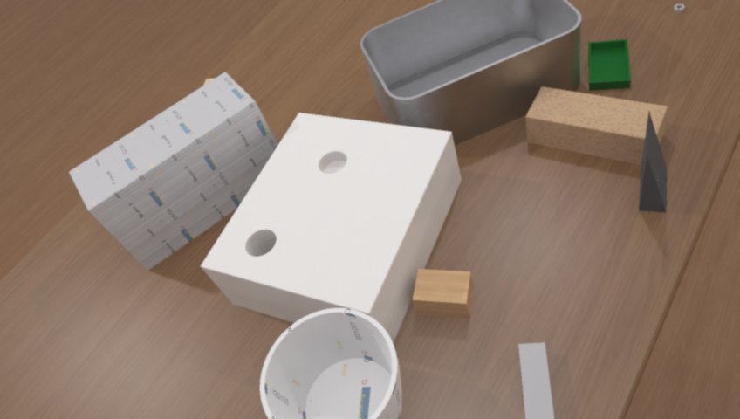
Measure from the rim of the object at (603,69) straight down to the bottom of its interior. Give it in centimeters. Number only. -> 0.8
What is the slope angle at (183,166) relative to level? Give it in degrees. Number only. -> 90
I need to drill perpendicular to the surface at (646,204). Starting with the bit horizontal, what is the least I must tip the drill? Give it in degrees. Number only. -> 0
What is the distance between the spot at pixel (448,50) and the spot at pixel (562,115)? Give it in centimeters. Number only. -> 19.7
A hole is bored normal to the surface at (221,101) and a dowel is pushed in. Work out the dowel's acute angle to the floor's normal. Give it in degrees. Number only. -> 0
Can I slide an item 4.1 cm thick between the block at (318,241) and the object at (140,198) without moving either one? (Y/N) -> N
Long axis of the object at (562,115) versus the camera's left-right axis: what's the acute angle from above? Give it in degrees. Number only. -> 30
